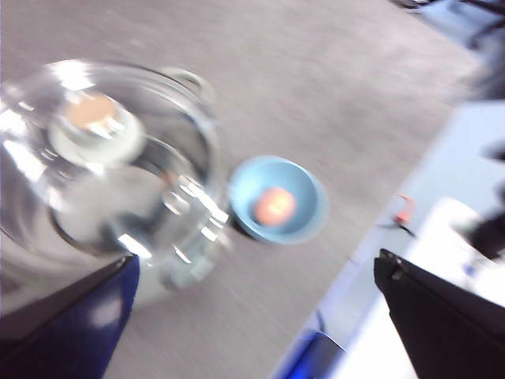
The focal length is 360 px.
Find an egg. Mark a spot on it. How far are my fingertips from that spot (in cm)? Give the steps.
Where the fingertips would meet: pixel (258, 262), depth ≈ 13.3 cm
Egg: pixel (276, 205), depth ≈ 46.7 cm
Ahead = object depth - fingertip depth = 46.7 - 13.3 = 33.4 cm
Right of the fingertips ≈ 2.4 cm
Down from the fingertips ≈ -0.6 cm
Straight-line distance = √(ahead² + right² + down²) = √(33.4² + 2.4² + (-0.6)²) = 33.5 cm
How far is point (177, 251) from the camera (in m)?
0.329
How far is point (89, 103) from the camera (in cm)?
29.9
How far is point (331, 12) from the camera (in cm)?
76.7
